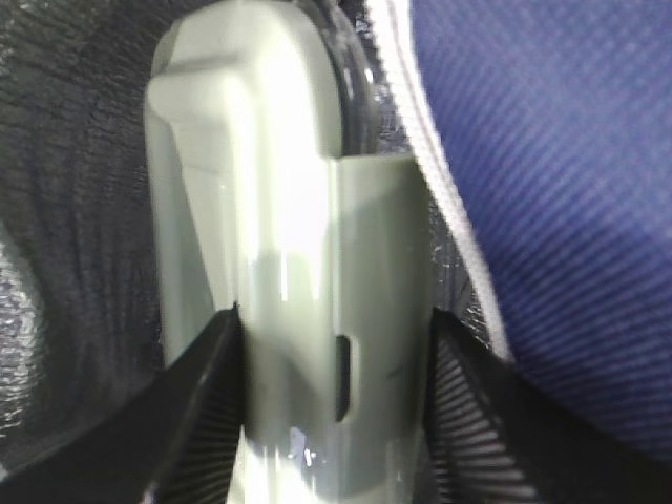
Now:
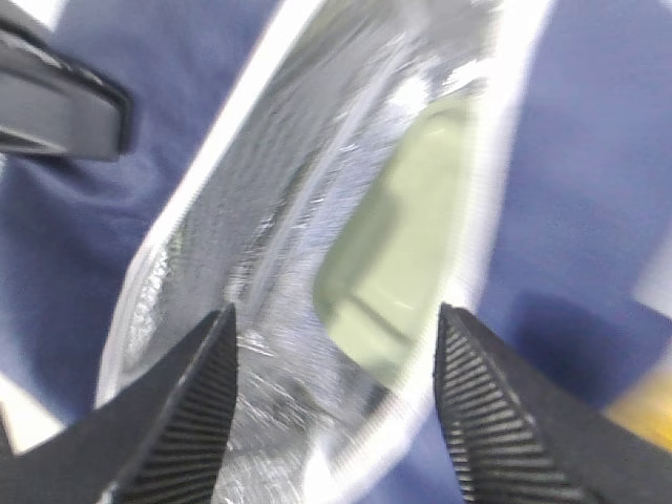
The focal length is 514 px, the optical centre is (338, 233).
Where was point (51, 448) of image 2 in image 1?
on the gripper
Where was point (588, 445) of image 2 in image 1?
on the gripper
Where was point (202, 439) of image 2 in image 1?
on the gripper
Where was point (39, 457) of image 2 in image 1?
on the gripper
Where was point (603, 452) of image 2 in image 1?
on the gripper
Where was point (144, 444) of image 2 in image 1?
on the gripper
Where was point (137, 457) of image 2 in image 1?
on the gripper
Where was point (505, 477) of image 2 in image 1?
on the gripper
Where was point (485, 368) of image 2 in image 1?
on the gripper
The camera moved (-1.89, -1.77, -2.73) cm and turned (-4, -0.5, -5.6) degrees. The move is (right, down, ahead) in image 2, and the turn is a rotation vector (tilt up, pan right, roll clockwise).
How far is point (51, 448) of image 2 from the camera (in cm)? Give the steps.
In image 1: it moves with the camera, so can't triangulate
Estimated depth ≈ 6.8 cm
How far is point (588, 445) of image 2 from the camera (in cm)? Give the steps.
In image 1: it moves with the camera, so can't triangulate
Estimated depth ≈ 6.8 cm
